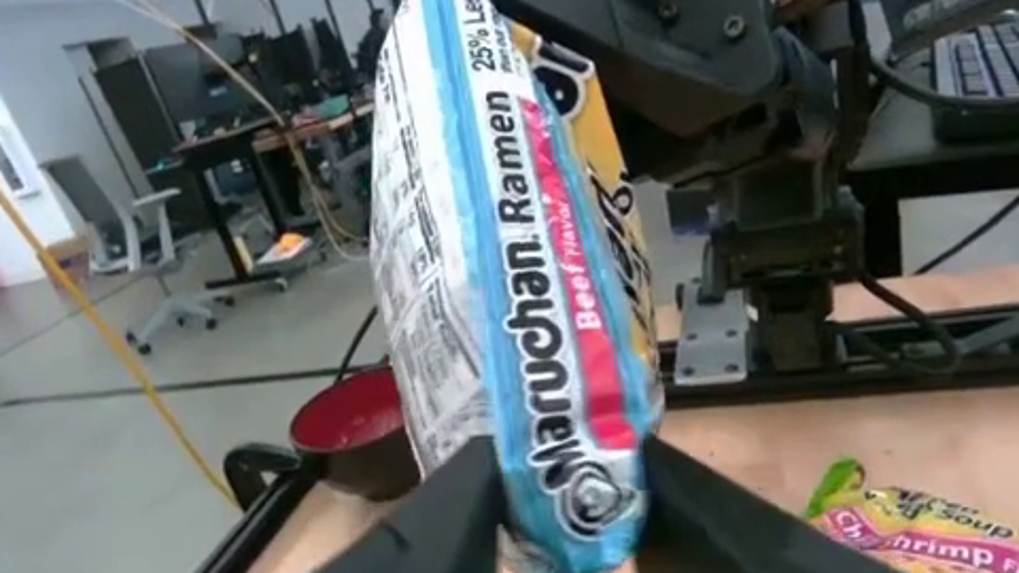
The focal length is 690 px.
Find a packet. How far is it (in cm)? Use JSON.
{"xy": [512, 274], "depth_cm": 10.2}
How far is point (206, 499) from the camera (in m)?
2.269
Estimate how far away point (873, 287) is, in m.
0.449
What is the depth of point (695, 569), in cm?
7.6
